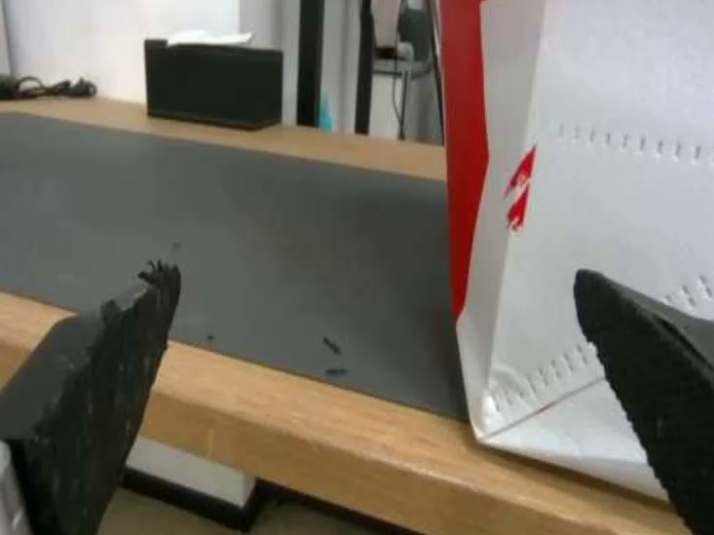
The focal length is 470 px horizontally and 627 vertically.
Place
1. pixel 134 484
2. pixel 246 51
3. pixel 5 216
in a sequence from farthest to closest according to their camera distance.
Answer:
pixel 134 484, pixel 246 51, pixel 5 216

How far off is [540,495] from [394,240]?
0.771ft

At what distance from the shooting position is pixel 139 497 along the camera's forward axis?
1.21 metres

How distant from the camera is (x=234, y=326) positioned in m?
0.28

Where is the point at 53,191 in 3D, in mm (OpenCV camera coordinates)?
(-291, -55, 443)

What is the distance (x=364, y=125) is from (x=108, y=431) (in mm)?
1563

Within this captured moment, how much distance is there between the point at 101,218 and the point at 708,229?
408 millimetres

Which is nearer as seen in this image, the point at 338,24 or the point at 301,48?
the point at 301,48

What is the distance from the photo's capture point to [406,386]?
0.25 meters

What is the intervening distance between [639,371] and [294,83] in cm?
112.8

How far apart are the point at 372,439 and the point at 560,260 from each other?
101 mm

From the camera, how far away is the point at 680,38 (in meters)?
0.15

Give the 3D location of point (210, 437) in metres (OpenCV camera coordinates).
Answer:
(-0.074, 0.065, 0.237)

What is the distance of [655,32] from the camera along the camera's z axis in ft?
0.52

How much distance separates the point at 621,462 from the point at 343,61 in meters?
1.39

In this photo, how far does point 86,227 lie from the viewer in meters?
0.38

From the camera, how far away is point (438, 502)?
0.694 feet

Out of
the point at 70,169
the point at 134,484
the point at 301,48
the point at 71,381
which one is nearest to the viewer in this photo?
the point at 71,381

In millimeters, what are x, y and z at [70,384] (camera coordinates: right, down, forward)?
(-51, 16, 82)

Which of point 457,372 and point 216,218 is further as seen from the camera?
point 216,218

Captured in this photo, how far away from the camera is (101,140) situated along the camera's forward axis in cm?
62.3

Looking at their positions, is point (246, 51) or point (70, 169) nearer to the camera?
point (70, 169)

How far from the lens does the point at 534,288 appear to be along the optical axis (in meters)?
0.19
